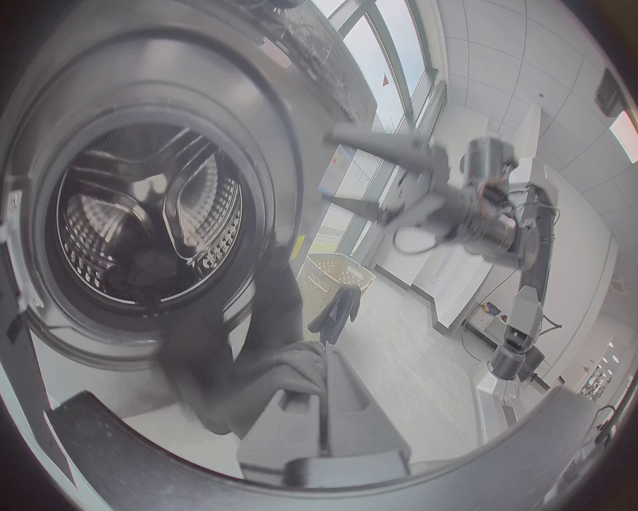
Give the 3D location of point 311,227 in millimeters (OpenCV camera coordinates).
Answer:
(-14, -57, 361)

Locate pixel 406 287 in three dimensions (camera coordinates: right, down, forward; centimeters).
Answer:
(125.8, 47.2, 228.6)

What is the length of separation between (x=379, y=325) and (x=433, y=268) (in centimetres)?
166.6

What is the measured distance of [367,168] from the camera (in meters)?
1.611

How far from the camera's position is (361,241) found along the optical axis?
85.14 inches

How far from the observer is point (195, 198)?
0.408 m

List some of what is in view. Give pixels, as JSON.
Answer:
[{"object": "grey cloth", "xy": [265, 372]}]

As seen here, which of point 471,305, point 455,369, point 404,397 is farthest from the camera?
point 471,305

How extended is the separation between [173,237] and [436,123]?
3.001 metres

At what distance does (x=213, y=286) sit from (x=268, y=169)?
0.239 metres

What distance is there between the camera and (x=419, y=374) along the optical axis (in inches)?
31.62

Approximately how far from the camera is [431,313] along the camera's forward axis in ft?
5.997

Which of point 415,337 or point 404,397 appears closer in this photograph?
point 404,397

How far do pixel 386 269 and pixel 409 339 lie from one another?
136.3 centimetres

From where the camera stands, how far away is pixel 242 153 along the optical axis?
17.7cm

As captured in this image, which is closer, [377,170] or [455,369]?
[455,369]

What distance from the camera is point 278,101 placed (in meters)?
0.161

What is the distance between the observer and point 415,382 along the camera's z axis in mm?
731
